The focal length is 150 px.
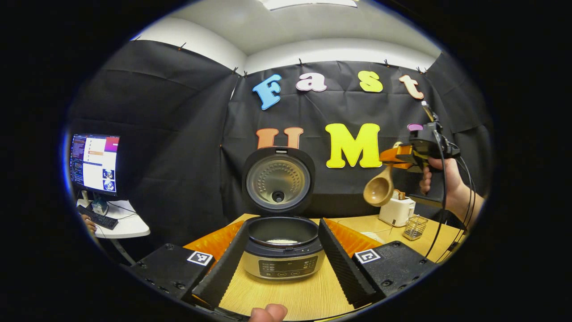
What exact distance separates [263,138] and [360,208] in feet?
2.535

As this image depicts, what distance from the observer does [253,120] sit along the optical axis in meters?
0.944

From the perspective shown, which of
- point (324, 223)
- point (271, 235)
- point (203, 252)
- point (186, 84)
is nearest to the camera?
point (203, 252)

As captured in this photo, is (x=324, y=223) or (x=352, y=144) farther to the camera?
(x=352, y=144)

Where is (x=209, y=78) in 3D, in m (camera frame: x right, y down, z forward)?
(-0.591, -0.744, 0.797)

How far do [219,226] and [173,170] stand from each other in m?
0.537

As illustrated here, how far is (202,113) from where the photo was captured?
812 mm

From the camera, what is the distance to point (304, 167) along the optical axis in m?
0.390

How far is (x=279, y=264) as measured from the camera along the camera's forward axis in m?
0.197

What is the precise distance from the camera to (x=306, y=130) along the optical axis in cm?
82.3

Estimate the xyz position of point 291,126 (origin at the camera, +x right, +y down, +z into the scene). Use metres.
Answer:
(0.040, -0.258, 0.858)

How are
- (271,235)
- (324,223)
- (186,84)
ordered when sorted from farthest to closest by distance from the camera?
1. (186,84)
2. (271,235)
3. (324,223)

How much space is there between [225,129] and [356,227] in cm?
108.7

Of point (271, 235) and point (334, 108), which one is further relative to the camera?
point (334, 108)

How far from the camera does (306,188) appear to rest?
41.8 cm

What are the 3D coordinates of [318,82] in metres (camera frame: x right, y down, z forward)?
(0.232, -0.624, 0.813)

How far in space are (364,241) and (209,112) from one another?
3.599ft

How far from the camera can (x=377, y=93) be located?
0.664 metres

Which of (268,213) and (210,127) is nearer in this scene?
(268,213)

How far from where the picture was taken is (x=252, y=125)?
3.074 ft

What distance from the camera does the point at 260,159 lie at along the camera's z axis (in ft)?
1.215

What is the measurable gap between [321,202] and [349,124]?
531 mm

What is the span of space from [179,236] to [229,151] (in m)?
0.755
